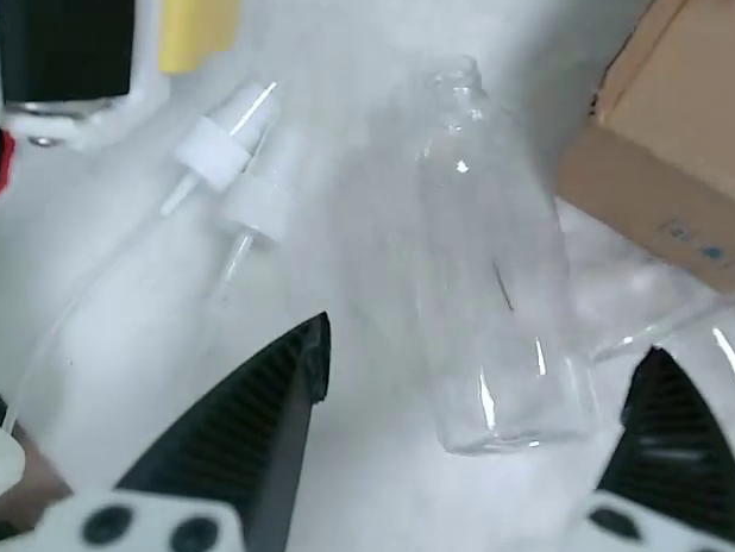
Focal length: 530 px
Looking at this photo, what's the depth of the uncapped bottle at (498,303)? Roughly is fine. Answer: 184 mm
How far from pixel (57,282) is the uncapped bottle at (498,303)? Roughly is fine. Answer: 173 mm
Identify the one closer to the camera: pixel (496,526) or pixel (231,522). Answer: Pixel (231,522)
Identify whichever of pixel (61,537) and pixel (225,299) lies farther from the camera. Answer: Pixel (225,299)
what is distance of pixel (57,282) to the camera
Roughly is fine. Answer: 218 mm
At what distance from the camera does pixel (345,119) appear? Roughly is fine. Answer: 212 mm
Kindly provide the distance between pixel (704,352) and pixel (496,526). Roughly is fine. Answer: 86 mm
